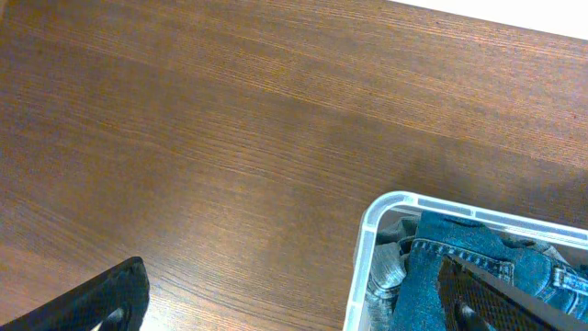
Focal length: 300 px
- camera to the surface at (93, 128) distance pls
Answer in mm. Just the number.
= 391
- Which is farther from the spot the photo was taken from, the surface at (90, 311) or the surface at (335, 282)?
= surface at (335, 282)
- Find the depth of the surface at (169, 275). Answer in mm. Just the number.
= 370
